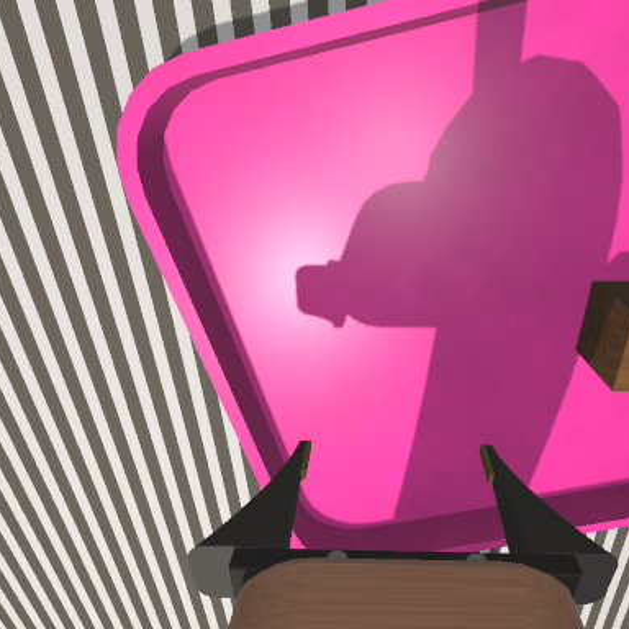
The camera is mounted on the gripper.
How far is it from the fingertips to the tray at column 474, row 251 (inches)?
3.6 in.
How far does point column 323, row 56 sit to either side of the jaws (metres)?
Left by 0.027 m.
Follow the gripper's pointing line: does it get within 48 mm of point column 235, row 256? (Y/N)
N.
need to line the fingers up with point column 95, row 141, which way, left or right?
Left.
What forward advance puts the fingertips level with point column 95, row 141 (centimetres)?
6.2 cm.
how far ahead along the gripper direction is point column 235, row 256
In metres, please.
0.059 m.
